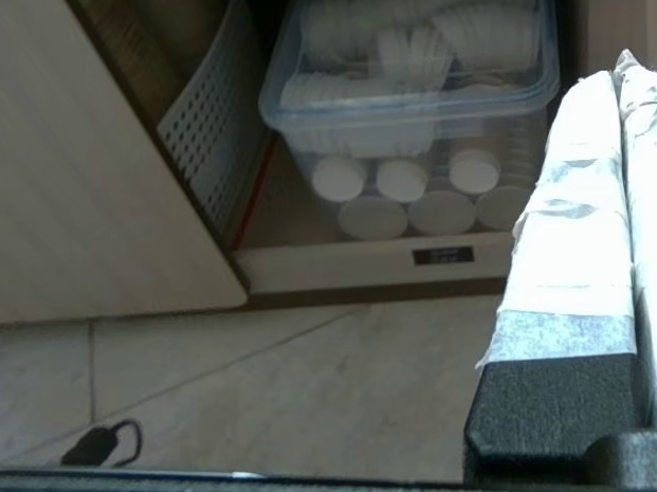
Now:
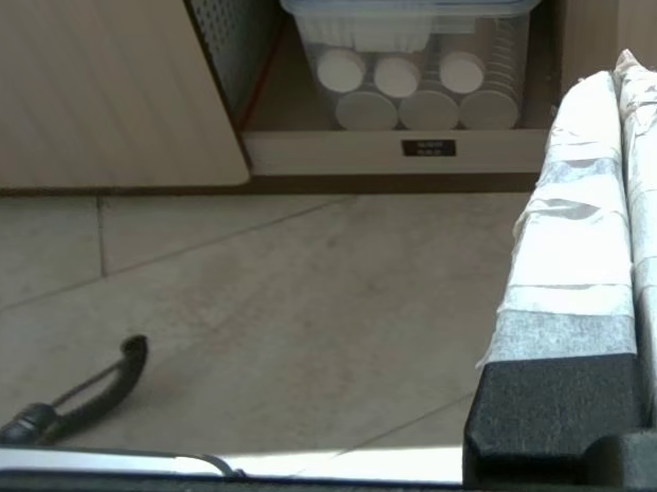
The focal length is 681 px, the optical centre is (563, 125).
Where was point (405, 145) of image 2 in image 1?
[416, 254]
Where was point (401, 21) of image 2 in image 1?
[400, 128]
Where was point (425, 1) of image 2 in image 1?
[425, 104]
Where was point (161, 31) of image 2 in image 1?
[126, 163]
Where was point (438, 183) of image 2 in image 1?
[458, 286]
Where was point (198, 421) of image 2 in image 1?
out of view
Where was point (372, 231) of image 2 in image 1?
[387, 349]
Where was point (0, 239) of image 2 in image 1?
out of view
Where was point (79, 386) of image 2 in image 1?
out of view
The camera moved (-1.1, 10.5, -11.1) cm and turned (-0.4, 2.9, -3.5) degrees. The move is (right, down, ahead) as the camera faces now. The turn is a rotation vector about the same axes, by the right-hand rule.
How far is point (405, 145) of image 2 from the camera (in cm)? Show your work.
Match in image 1: (416, 254)
Lens distortion: small
Corrected for the turn = (416, 254) rotated by (0.4, -2.9, 3.5) degrees = (372, 240)
Disparity in y = 240 − 145 = 95 px
Pixels from centre = 240 − 125 = 115 px
Depth = (focal length × move down − pixels from centre × move ahead) ÷ disparity = (681 × 10.5 − 115 × (-11.1)) ÷ 95 = (7150.5 − (-1276.5)) ÷ 95 = 8427 ÷ 95 = 88.7 cm
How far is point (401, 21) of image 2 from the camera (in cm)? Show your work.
Match in image 1: (400, 128)
Lens distortion: small
Corrected for the turn = (400, 128) rotated by (0.4, -2.9, 3.5) degrees = (363, 112)
Disparity in y = 112 − 21 = 91 px
Pixels from centre = 112 − 125 = -13 px
Depth = (focal length × move down − pixels from centre × move ahead) ÷ disparity = (681 × 10.5 − (-13) × (-11.1)) ÷ 91 = (7150.5 − 144.3) ÷ 91 = 7006.2 ÷ 91 = 77.0 cm
